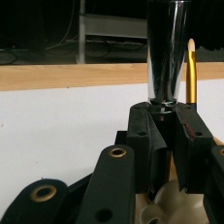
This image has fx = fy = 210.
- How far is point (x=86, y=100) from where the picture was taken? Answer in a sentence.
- I'd say 28.5 centimetres.
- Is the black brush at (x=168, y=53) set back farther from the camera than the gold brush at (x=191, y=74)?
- no
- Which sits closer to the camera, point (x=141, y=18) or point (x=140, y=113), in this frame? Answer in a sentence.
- Point (x=140, y=113) is the nearer one.
